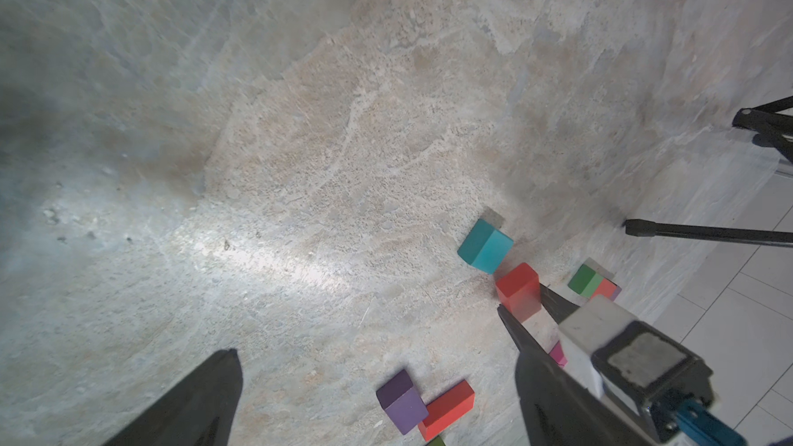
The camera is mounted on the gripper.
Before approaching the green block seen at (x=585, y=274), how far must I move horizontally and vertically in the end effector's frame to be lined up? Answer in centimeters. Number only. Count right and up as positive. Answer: +22.6, -13.4
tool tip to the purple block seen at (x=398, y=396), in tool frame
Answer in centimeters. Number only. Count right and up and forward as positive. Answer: +1.5, -14.8, +7.7
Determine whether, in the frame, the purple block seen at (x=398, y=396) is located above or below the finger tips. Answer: below
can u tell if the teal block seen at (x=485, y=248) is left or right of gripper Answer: right
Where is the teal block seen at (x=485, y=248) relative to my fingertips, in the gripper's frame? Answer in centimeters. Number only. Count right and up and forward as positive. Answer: +7.2, -3.6, +10.2
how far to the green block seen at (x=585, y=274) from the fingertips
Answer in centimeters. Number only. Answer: 32.4
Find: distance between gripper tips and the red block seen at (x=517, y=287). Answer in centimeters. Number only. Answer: 18.3
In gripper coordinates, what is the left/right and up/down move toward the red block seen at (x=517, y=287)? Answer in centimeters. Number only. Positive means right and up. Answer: +11.1, -8.4
